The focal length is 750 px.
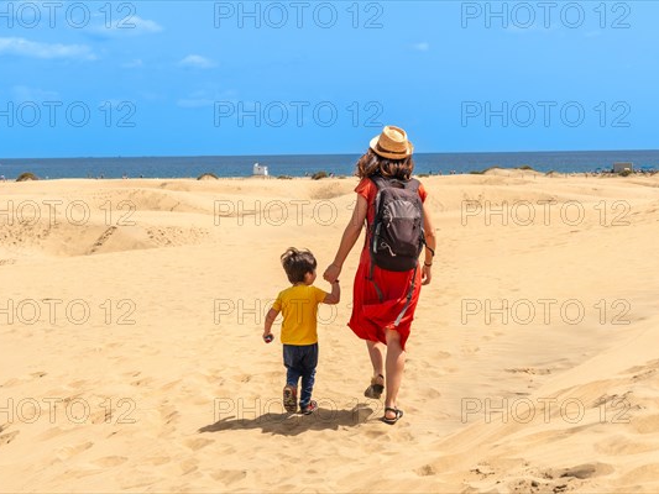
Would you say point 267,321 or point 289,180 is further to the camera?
point 289,180

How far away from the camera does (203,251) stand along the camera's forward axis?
17.6m

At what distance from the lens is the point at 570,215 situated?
19.9 meters

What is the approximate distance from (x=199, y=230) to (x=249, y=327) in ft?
42.3

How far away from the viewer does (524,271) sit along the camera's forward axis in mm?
12500

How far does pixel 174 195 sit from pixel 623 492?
27.2 m

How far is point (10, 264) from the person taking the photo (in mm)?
16724

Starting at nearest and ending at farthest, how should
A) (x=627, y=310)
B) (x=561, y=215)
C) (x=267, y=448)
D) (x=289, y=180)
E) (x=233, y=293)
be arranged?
(x=267, y=448)
(x=627, y=310)
(x=233, y=293)
(x=561, y=215)
(x=289, y=180)

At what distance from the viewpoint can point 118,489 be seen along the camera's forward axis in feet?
15.3

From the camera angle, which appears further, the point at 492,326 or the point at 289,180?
the point at 289,180

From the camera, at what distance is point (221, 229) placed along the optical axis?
74.9ft

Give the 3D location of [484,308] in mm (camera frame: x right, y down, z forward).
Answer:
(2025, 802, 9876)

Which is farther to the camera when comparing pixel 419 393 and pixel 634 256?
pixel 634 256

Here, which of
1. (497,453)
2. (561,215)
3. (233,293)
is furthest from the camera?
(561,215)

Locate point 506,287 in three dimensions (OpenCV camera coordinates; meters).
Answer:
(2.64, 0.60, 11.24)

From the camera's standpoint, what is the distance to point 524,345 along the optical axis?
786 centimetres

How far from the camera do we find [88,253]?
66.1 ft

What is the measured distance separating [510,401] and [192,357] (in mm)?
3534

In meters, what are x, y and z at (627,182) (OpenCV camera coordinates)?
(15.45, -3.37, 39.04)

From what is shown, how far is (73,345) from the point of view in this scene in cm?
908

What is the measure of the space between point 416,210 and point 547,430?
1.61m

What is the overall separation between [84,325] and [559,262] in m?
7.74

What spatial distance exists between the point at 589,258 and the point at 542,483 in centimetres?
1018
